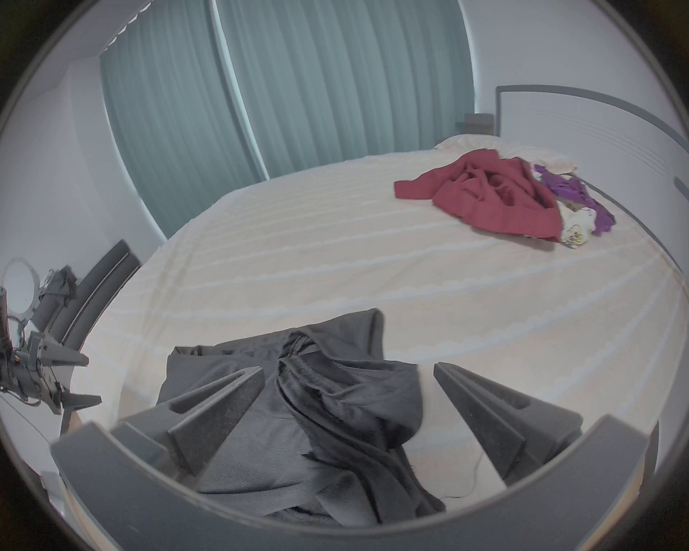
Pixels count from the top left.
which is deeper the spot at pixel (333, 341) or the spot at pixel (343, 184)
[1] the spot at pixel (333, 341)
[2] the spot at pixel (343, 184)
2
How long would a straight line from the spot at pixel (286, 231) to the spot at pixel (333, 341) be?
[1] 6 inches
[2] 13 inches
2
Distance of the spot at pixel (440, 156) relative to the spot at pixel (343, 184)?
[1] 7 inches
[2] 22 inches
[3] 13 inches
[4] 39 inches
2
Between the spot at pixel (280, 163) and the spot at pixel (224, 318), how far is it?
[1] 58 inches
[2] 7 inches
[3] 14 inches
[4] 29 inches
1
